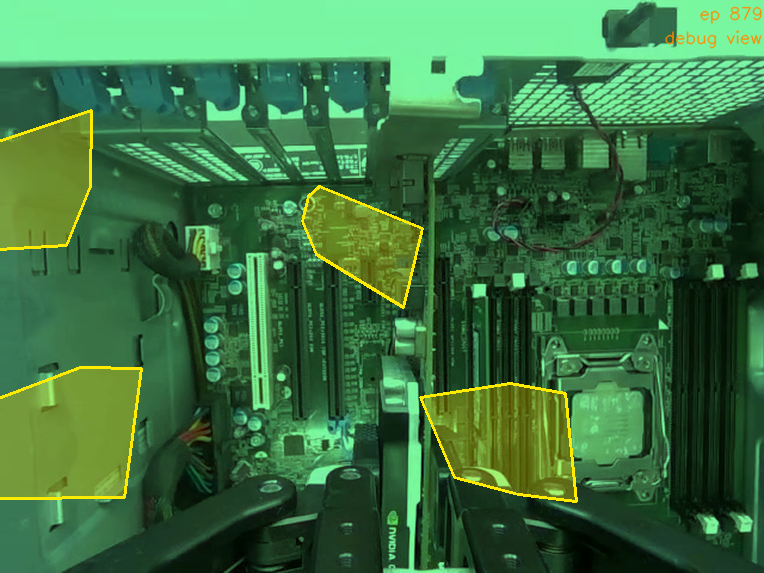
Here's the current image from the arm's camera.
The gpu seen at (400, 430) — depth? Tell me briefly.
Close to 128 mm.
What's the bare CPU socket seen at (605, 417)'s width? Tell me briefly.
Probably around 44 mm.
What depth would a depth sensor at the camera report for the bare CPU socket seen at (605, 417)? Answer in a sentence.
The bare CPU socket seen at (605, 417) sits about 272 mm away.
